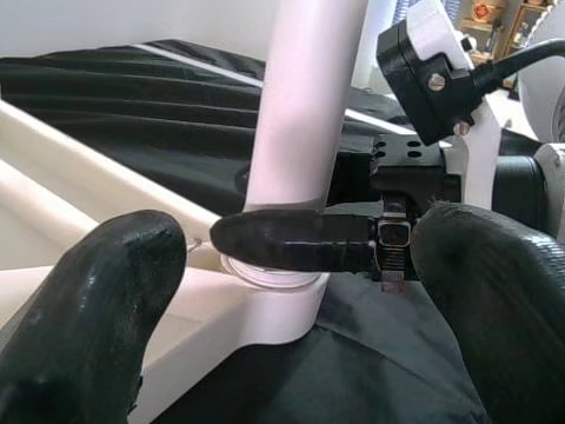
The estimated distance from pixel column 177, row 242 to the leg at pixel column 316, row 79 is 0.106 meters.
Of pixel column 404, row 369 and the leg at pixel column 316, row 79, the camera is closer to the leg at pixel column 316, row 79.
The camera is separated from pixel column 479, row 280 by 0.078 meters.
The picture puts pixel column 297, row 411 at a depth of 0.213 meters.
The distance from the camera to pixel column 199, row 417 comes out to 0.204 meters.
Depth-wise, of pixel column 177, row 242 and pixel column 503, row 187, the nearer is pixel column 177, row 242.
